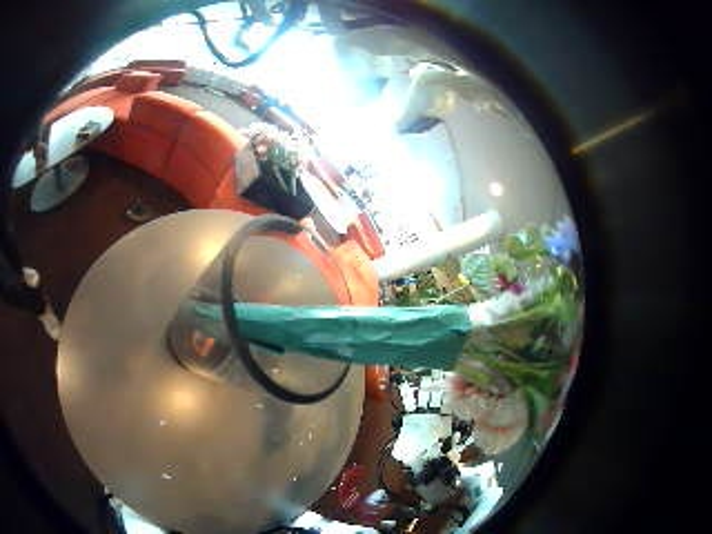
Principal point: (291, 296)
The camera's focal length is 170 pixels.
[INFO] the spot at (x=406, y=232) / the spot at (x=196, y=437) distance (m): 5.1
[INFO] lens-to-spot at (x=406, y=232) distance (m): 3.7
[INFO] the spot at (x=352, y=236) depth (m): 3.0
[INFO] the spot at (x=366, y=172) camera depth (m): 3.5
